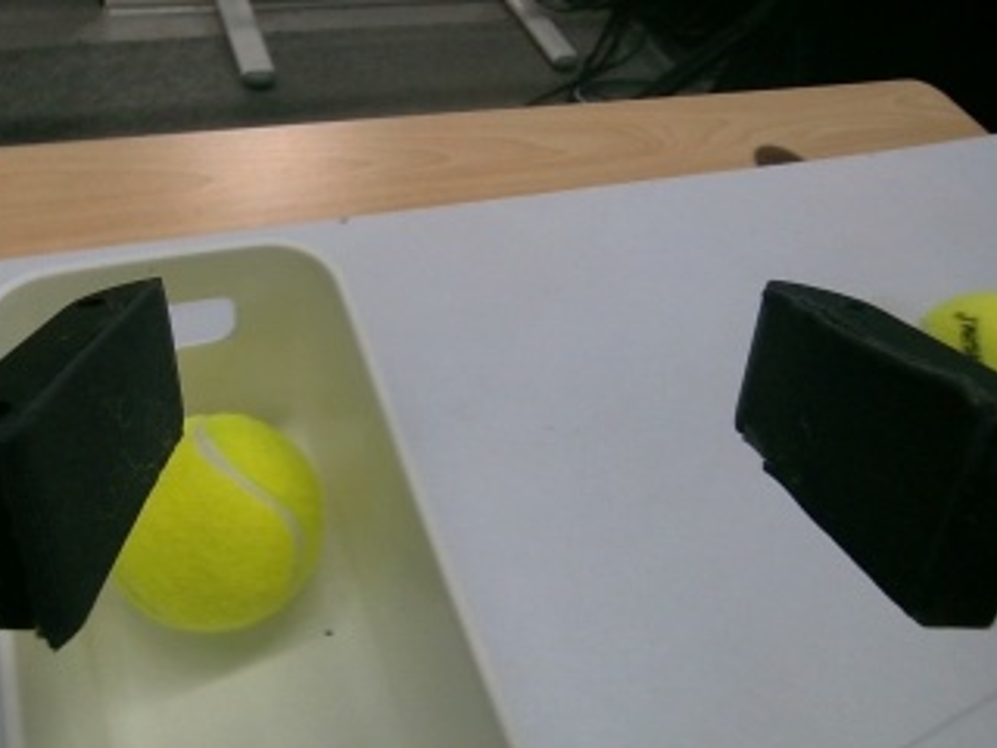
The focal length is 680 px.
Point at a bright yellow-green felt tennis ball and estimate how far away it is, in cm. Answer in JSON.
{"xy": [222, 546], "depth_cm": 18.8}
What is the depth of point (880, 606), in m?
0.28
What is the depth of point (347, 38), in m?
1.66
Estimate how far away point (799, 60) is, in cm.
140.5
